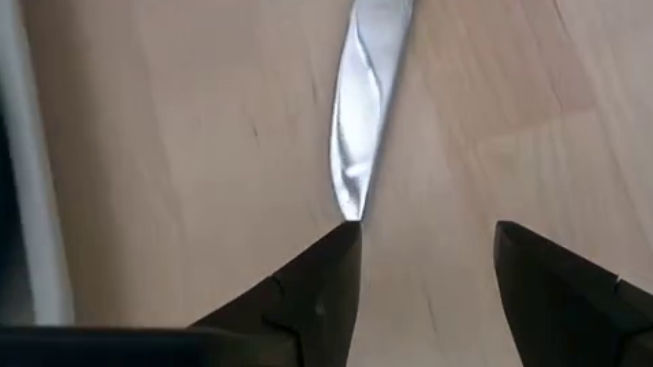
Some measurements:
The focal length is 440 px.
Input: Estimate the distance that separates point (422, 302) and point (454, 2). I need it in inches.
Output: 3.8 in.
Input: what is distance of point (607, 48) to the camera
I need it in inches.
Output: 4.9 in.
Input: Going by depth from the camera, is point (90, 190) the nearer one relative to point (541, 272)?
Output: No.
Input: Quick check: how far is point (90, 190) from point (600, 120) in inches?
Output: 6.9 in.
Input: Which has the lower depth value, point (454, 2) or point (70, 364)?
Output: Point (70, 364).
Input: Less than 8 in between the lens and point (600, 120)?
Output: Yes.
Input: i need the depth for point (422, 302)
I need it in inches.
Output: 5.3 in.
